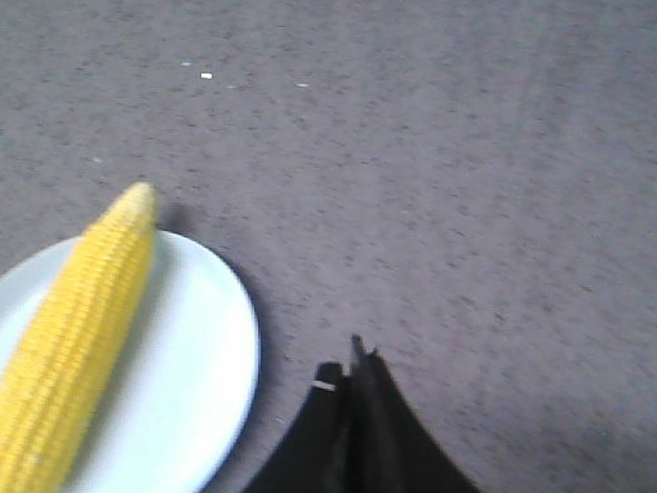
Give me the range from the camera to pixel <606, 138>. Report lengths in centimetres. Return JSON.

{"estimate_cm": 40.0}

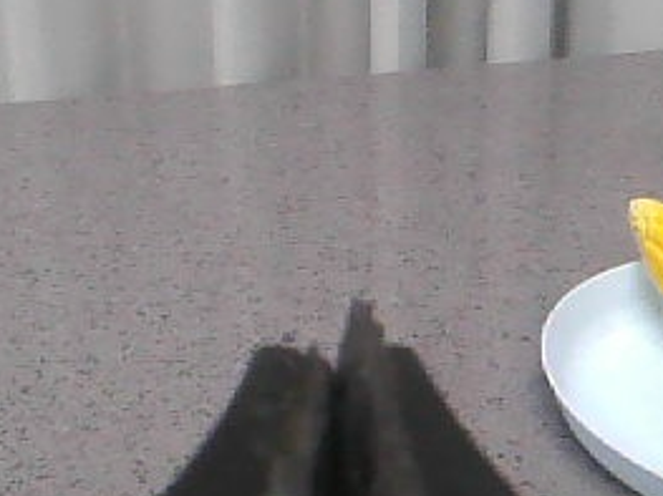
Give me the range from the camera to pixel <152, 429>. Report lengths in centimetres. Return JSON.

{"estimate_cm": 45.9}

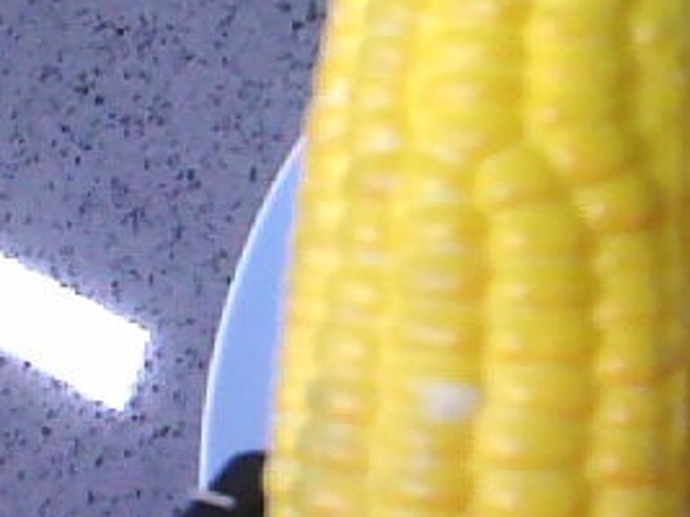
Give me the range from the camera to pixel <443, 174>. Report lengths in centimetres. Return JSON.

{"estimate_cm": 9.5}

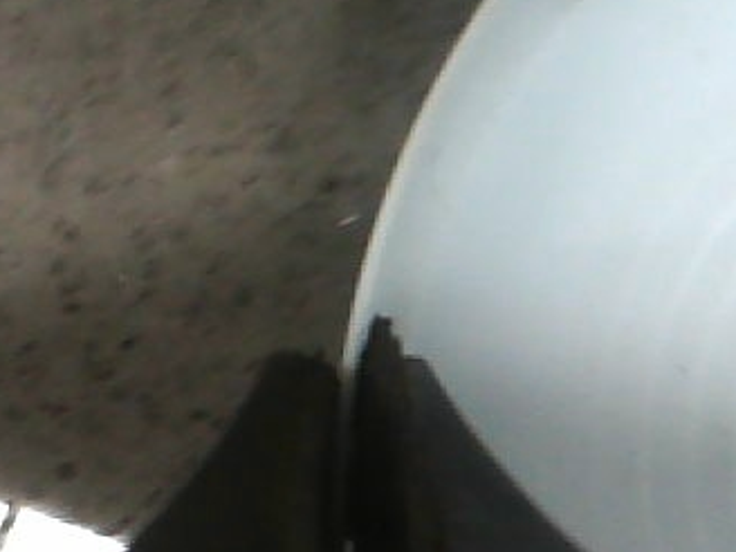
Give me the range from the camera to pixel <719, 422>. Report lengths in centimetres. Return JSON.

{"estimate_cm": 16.2}

